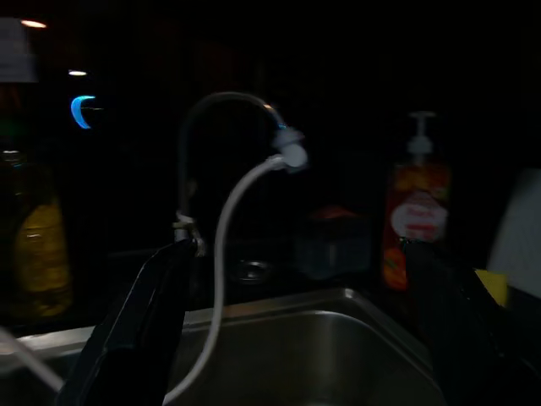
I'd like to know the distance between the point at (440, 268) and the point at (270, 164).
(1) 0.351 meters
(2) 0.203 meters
1
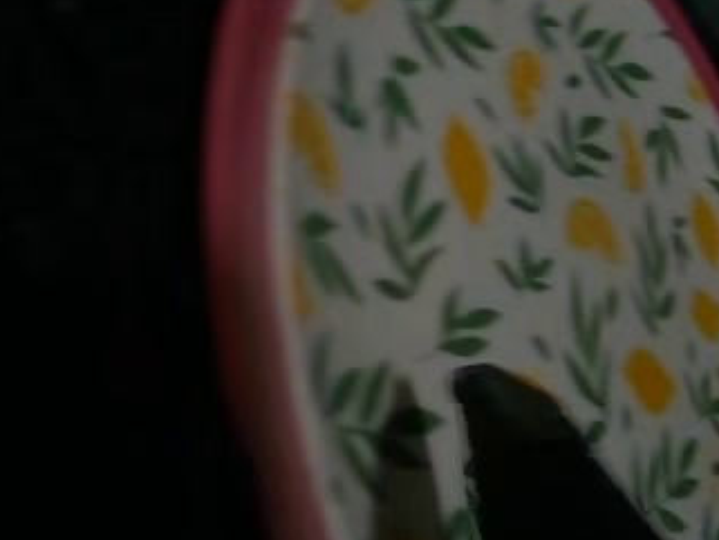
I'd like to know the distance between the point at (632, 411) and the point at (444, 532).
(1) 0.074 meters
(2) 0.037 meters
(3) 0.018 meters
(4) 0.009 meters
1
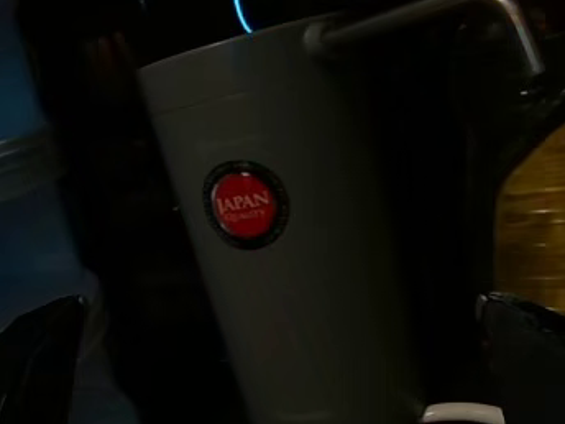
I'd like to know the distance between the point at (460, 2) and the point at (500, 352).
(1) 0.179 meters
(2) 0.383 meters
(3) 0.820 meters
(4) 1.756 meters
1
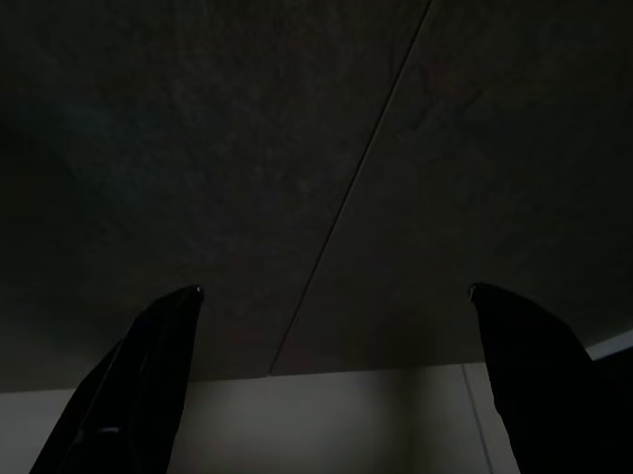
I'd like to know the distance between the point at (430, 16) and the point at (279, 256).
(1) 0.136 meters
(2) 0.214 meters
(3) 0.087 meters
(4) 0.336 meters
2
